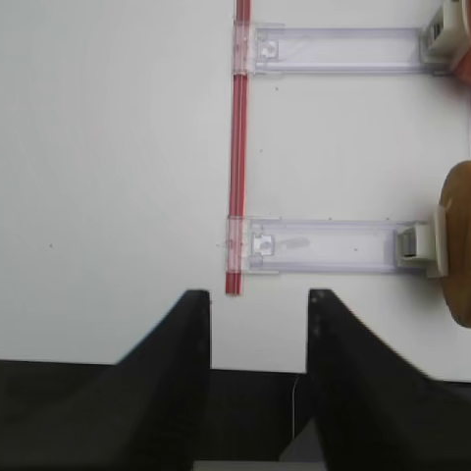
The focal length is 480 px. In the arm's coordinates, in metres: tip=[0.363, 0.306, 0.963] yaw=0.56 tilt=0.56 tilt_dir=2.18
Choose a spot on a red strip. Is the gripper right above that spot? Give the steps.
Red strip: pixel (238, 193)
Spot straight below the gripper: (264, 310)
Gap right in the image ~ -0.017 m
Gap up in the image ~ 0.079 m
Image right, in the arm's axes = (cos(yaw), sin(yaw)) = (cos(0.56), sin(0.56)) = (0.847, 0.531)
Image up, in the arm's axes = (-sin(yaw), cos(yaw)) = (-0.531, 0.847)
Move = gap right * image right + gap up * image up = -0.017 * (0.847, 0.531) + 0.079 * (-0.531, 0.847) = (-0.056, 0.058) m
New position = tip + move = (0.363, 0.306) + (-0.056, 0.058) = (0.307, 0.364) m
Length of the move = sqrt((-0.056)**2 + 0.058**2) = 0.081 m
Lined up (within 0.02 m)? 0.081 >= 0.02, so no
